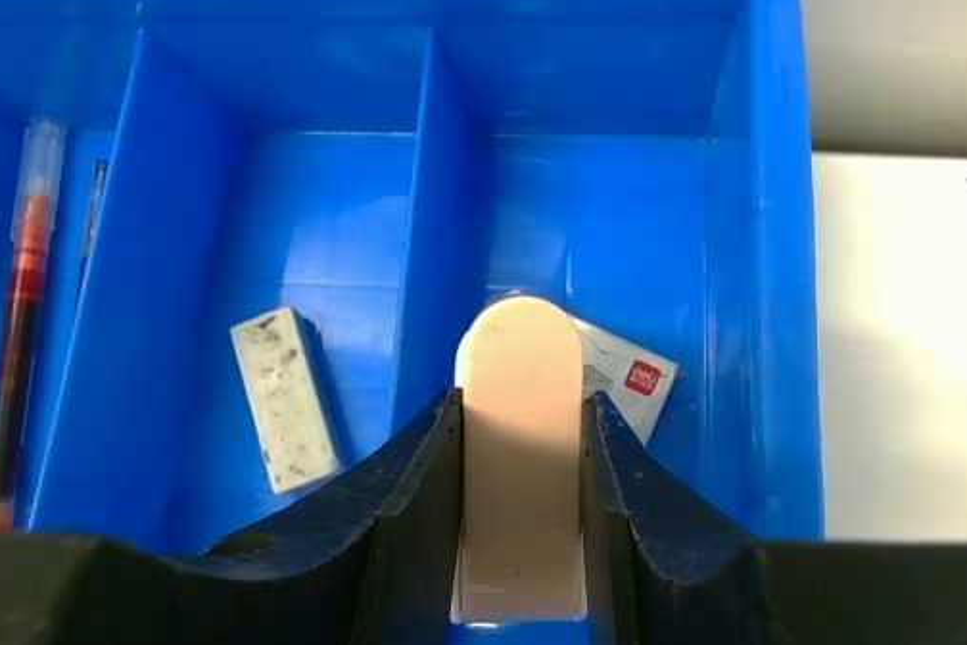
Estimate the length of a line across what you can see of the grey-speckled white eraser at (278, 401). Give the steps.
Real span ≈ 2.1 cm
Endpoints: (251, 409), (318, 391)
Span in the image = √((318 − 251)² + (409 − 391)²) = 69 px
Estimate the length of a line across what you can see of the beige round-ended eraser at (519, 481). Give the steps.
Real span ≈ 5.6 cm
Endpoints: (519, 296), (519, 621)
Span in the image = 621 − 296 = 325 px
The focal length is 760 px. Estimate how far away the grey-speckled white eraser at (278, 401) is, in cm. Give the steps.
Depth = focal length × real span ÷ span in the image = 760 × 2.1 ÷ 69 = 23.1 cm
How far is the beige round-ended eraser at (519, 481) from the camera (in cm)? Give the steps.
Depth = focal length × real span ÷ span in the image = 760 × 5.6 ÷ 325 = 13.1 cm
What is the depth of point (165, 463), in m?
0.22
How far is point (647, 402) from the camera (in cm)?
21.3
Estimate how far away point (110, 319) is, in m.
0.20
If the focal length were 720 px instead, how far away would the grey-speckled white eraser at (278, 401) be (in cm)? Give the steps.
Depth = focal length × real span ÷ span in the image = 720 × 2.1 ÷ 69 = 21.9 cm
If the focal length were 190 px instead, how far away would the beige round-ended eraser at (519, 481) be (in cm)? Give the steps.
Depth = focal length × real span ÷ span in the image = 190 × 5.6 ÷ 325 = 3.3 cm
